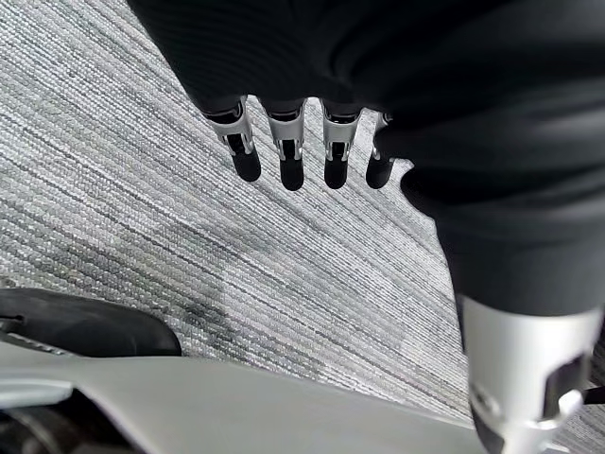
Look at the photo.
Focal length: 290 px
(1) Along the viewing direction, how far away is the point at x=49, y=406? Answer in mm.
Solution: 70 millimetres.
(2) camera to the point at x=282, y=203 distance pls
Answer in mm.
Solution: 390 millimetres.
(3) the camera and the point at x=354, y=288 less than 900 millimetres apart? Reply YES or NO.
Solution: YES.
(4) Pick the farther one: the point at x=283, y=366 or the point at x=446, y=150.
Solution: The point at x=283, y=366.
(5) Which one's further back, the point at x=545, y=406 or the point at x=162, y=104?
Solution: The point at x=162, y=104.
